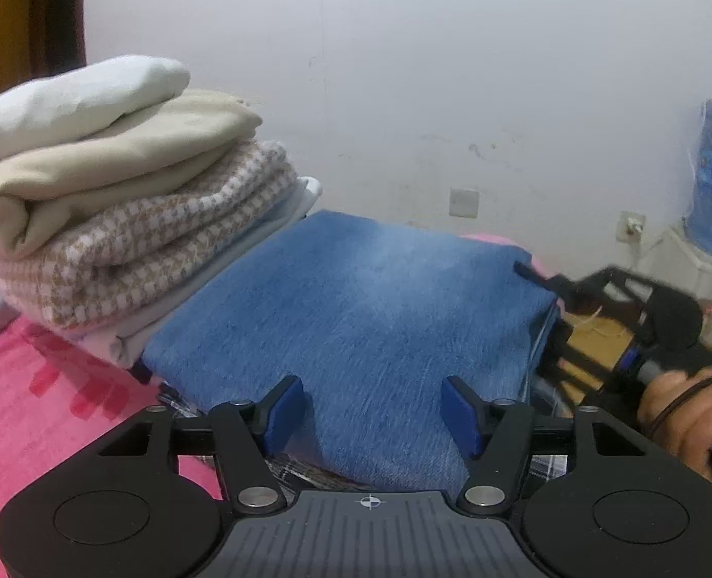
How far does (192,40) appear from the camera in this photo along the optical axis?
3.609 ft

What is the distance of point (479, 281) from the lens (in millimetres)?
234

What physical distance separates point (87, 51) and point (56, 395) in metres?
1.95

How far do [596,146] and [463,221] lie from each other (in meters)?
0.47

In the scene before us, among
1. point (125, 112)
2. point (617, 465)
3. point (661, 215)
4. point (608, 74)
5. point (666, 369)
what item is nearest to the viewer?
point (617, 465)

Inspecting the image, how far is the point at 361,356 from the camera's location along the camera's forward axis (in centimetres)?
18.3

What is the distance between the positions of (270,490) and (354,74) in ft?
3.80

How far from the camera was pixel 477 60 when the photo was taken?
872 millimetres

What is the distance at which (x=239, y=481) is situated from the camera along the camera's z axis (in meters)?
0.07

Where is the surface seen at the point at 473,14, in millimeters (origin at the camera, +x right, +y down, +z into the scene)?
(307, -747, 806)

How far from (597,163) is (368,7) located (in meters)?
0.79

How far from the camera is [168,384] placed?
0.18 meters

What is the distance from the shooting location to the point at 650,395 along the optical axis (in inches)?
6.85

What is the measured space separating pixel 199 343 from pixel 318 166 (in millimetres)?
1092

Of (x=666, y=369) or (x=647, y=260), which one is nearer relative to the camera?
(x=666, y=369)

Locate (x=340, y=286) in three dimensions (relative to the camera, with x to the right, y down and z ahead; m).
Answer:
(-0.009, -0.001, 0.240)

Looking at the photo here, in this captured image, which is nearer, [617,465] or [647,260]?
[617,465]

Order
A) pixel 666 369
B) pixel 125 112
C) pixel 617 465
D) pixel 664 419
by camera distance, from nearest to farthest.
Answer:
pixel 617 465, pixel 664 419, pixel 666 369, pixel 125 112

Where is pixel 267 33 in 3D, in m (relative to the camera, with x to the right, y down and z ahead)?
(-0.294, -0.824, 1.017)

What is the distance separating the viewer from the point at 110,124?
0.21 metres

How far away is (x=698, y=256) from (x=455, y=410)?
3.293 ft

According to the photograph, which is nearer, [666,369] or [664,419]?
[664,419]

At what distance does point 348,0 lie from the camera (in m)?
0.89
